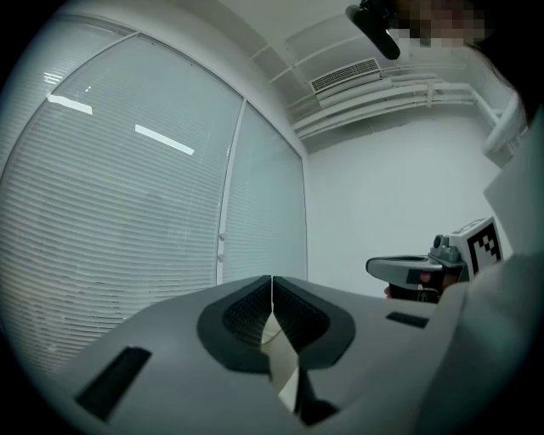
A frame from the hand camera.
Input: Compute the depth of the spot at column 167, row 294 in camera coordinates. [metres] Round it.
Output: 0.38 m.
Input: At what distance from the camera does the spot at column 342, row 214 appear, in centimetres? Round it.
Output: 148 cm.
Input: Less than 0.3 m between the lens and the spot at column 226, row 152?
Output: No.
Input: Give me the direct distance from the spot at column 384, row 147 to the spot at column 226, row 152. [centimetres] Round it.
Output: 211 cm.
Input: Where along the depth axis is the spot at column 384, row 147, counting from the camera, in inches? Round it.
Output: 54 in.
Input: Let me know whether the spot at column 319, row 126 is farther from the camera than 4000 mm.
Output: No.
